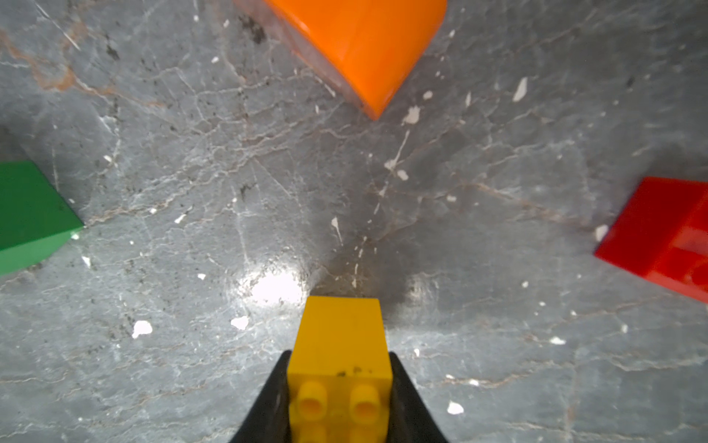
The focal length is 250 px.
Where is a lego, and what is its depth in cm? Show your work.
Location: (340, 375)
Edge pixels: (287, 369), (391, 369)
Apparent span = 391 - 287 = 104 px
Actual span ≈ 3.2 cm
Distance = focal length × actual span / apparent span = 250 × 3.2 / 104 = 7.7 cm
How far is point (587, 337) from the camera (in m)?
0.109
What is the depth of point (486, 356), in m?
0.115
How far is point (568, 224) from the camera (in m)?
0.097
